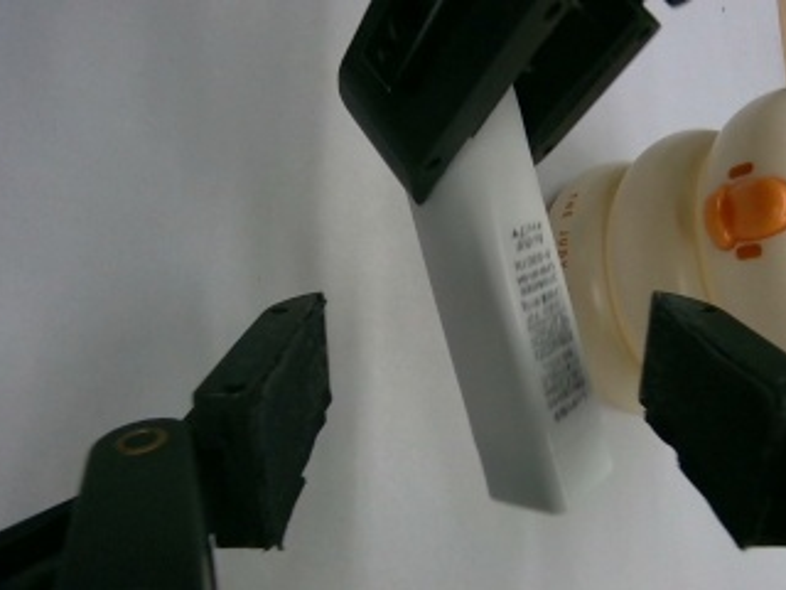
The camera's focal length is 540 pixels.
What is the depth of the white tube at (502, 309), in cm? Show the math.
Actual size ≈ 2.3 cm
Edge pixels: (442, 325), (565, 293)
Size in pixels = sqrt((565 - 442)^2 + (325 - 293)^2) = 127 px
Depth = focal length * actual size / size in pixels = 540 * 2.3 / 127 = 9.8 cm
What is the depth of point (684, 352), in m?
0.082
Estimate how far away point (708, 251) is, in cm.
14.6
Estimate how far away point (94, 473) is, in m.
0.058
